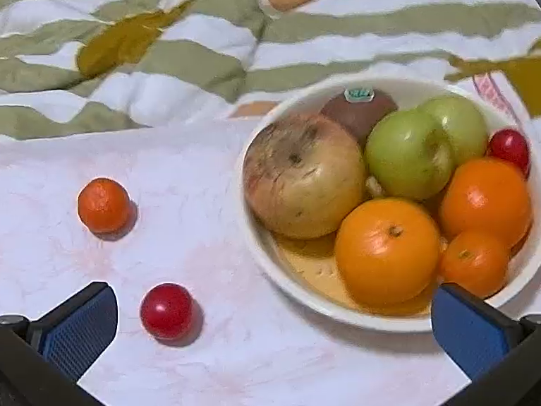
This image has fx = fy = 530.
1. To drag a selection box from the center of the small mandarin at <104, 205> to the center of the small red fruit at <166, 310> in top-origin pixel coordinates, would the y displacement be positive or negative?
positive
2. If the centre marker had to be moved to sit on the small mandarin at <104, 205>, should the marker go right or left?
left
